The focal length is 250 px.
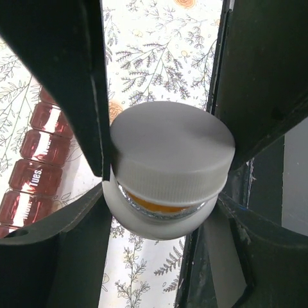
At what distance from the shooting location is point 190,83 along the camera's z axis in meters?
0.332

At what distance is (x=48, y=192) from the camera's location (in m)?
0.222

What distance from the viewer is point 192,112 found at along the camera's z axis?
0.296 ft

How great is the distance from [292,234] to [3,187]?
0.240m

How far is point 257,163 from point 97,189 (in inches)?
10.47

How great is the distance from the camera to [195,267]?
27.2 centimetres

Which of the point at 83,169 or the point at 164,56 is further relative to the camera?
the point at 164,56

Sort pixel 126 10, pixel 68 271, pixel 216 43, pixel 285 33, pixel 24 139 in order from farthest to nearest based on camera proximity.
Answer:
1. pixel 216 43
2. pixel 126 10
3. pixel 24 139
4. pixel 68 271
5. pixel 285 33

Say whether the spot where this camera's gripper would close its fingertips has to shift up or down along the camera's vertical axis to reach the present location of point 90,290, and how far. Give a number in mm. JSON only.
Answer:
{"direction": "down", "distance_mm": 34}

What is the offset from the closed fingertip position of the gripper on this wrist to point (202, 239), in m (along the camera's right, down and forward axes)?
(0.053, 0.078, 0.135)

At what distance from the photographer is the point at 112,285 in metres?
0.239

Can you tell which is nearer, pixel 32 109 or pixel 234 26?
pixel 234 26

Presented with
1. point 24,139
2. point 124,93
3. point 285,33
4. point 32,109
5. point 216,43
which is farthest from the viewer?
point 216,43

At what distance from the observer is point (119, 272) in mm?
244

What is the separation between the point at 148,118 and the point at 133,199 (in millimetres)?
29

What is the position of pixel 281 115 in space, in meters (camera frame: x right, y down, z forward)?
(0.031, -0.009, 0.060)

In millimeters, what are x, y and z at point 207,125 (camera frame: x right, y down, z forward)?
(18, -10, 87)

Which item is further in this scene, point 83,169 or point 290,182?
point 290,182

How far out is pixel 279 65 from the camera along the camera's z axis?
58mm

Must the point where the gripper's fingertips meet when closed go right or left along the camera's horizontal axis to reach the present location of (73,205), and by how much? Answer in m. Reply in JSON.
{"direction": "left", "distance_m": 0.035}

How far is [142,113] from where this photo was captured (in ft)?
0.292

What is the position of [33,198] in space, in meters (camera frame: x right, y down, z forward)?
(-0.103, 0.038, 0.216)

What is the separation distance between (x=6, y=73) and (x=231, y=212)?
0.265m

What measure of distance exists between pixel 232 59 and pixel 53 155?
193 mm

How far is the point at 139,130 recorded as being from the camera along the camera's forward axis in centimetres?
8.5

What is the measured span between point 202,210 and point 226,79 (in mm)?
51

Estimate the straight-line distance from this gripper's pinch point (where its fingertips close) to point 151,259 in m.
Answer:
0.140
